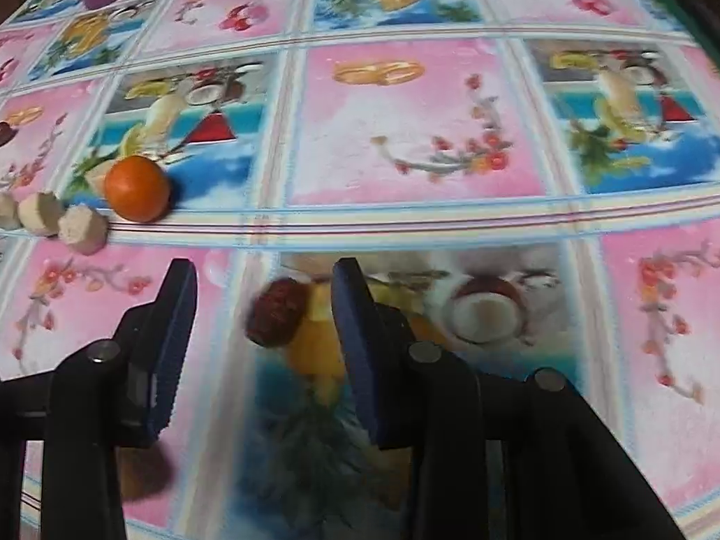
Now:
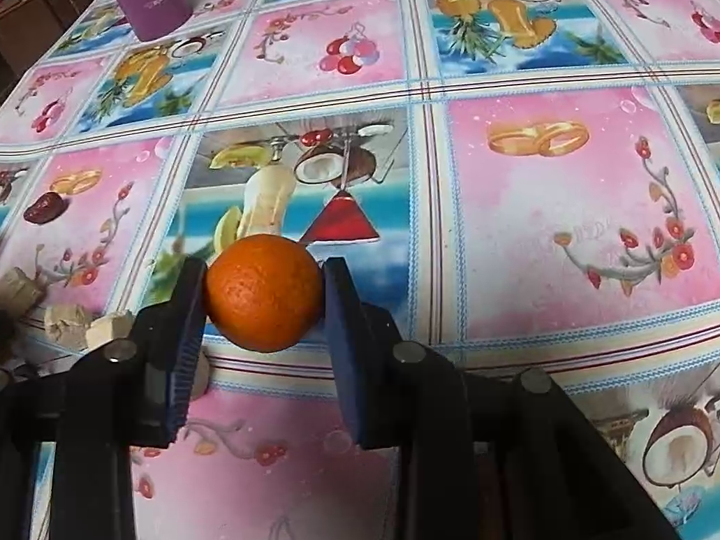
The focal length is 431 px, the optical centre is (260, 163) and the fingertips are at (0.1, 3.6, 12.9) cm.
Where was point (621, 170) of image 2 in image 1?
[446, 96]
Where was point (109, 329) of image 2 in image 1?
[35, 213]
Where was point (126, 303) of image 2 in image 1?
[53, 194]
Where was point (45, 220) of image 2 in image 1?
out of view
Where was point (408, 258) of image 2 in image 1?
[253, 152]
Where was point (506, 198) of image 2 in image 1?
[339, 113]
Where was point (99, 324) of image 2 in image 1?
[29, 211]
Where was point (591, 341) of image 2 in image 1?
[393, 213]
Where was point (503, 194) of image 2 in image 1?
[337, 110]
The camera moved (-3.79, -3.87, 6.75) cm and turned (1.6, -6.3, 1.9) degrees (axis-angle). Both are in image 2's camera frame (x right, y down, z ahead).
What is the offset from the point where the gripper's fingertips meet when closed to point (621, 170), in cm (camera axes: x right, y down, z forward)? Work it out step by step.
Match in image 1: (446, 96)
Lens distortion: too large to triangulate
Estimated depth ~ 14.6 cm
Right of the camera ~ 16.6 cm
Down from the camera ~ 0.3 cm
Offset = (right, down, depth) - fingertips = (16.6, 0.3, 14.6) - (0.1, 3.6, 12.9) = (16.5, -3.3, 1.7) cm
Between the fingers? no
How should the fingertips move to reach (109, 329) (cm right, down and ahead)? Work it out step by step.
Match in image 1: (35, 213)
Lens distortion: too large to triangulate
Estimated depth ~ 16.2 cm
Right of the camera ~ -6.3 cm
Down from the camera ~ 6.9 cm
Offset = (right, down, depth) - fingertips = (-6.3, 6.9, 16.2) - (0.1, 3.6, 12.9) = (-6.4, 3.3, 3.3) cm
Between the fingers? no
